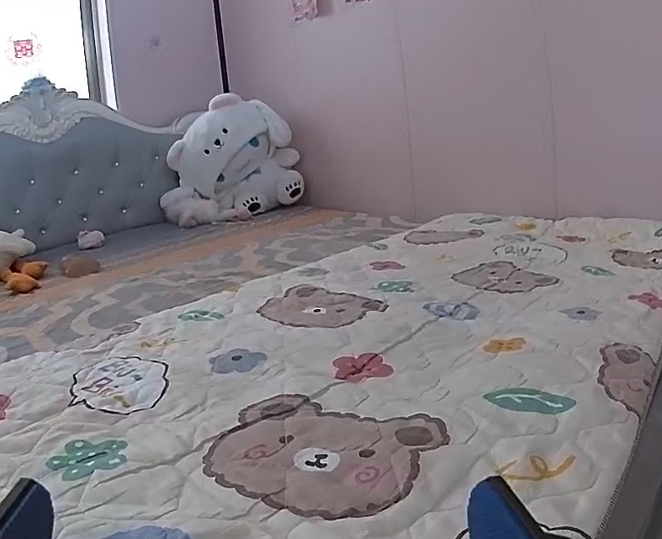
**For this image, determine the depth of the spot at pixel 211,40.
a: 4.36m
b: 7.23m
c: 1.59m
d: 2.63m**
d: 2.63m

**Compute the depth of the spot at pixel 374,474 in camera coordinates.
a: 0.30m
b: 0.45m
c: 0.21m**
b: 0.45m

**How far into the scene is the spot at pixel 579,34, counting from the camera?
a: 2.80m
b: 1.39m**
b: 1.39m

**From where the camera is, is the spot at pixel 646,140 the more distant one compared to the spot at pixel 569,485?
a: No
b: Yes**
b: Yes

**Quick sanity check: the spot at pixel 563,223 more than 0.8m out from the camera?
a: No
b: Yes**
b: Yes

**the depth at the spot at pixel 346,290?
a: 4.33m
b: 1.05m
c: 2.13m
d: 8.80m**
b: 1.05m

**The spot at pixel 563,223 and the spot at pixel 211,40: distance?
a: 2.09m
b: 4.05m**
a: 2.09m

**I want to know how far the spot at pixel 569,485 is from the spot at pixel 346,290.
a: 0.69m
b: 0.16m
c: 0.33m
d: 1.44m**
a: 0.69m

